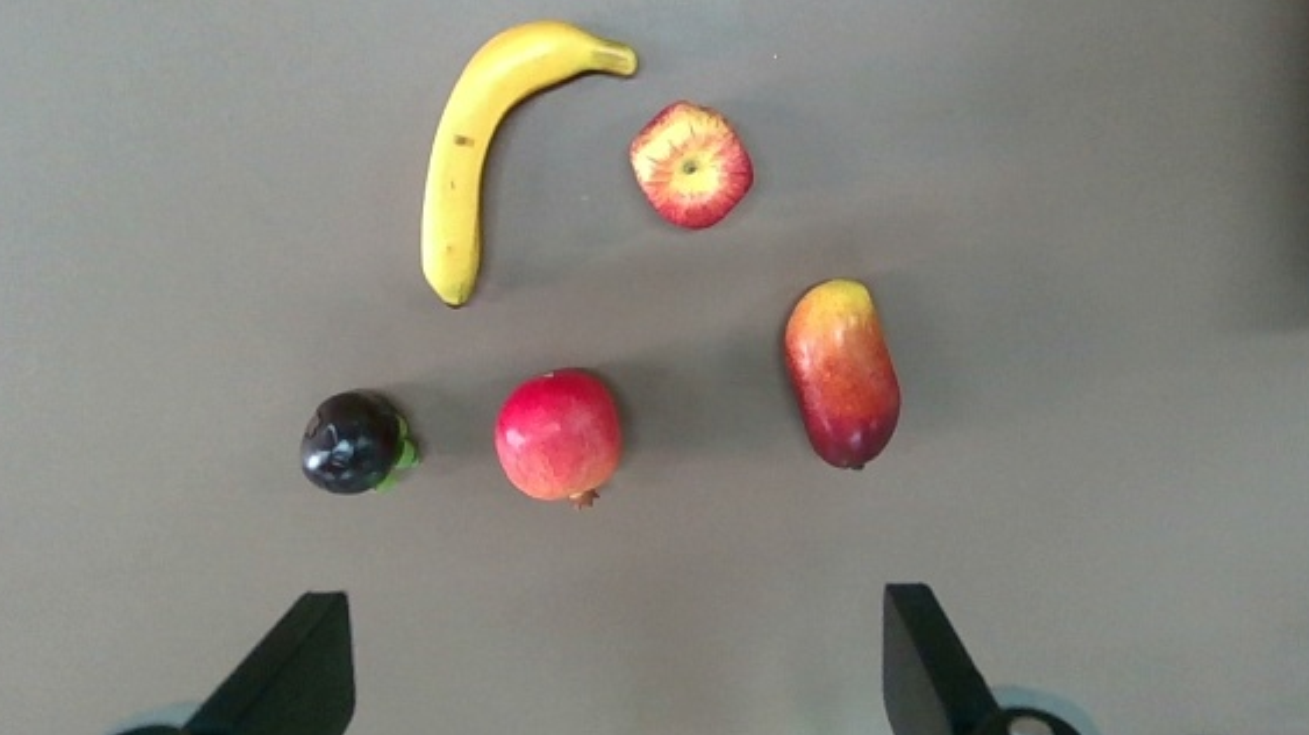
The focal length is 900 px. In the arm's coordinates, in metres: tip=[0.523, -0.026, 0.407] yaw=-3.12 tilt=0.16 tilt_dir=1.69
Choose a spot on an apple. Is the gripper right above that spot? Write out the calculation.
Apple: at (691, 163)
Spot straight below the gripper: (653, 203)
Gap right in the picture ≈ 0.023 m
Gap up in the picture ≈ 0.033 m
Picture right, in the arm's axes = (cos(yaw), sin(yaw)) = (cos(-3.12), sin(-3.12)) = (-1.000, -0.022)
Picture up, in the arm's axes = (-sin(yaw), cos(yaw)) = (0.022, -1.000)
Move = gap right × picture right + gap up × picture up = 0.023 × (-1.000, -0.022) + 0.033 × (0.022, -1.000) = (-0.022, -0.034) m
Target = tip + move = (0.523, -0.026) + (-0.022, -0.034) = (0.501, -0.060) m
Length of the move = √((-0.022)² + (-0.034)²) = 0.040 m
Lined up (within 0.02 m)? 0.040 ≥ 0.02, so no
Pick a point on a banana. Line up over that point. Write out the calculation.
Banana: at (538, 56)
Spot straight below the gripper: (653, 203)
Gap right in the picture ≈ -0.062 m
Gap up in the picture ≈ 0.091 m
Picture right, in the arm's axes = (cos(yaw), sin(yaw)) = (cos(-3.12), sin(-3.12)) = (-1.000, -0.022)
Picture up, in the arm's axes = (-sin(yaw), cos(yaw)) = (0.022, -1.000)
Move = gap right × picture right + gap up × picture up = -0.062 × (-1.000, -0.022) + 0.091 × (0.022, -1.000) = (0.064, -0.090) m
Target = tip + move = (0.523, -0.026) + (0.064, -0.090) = (0.587, -0.116) m
Length of the move = √(0.064² + (-0.090)²) = 0.110 m
Lined up to begin with (within 0.02 m)? 0.110 ≥ 0.02, so no
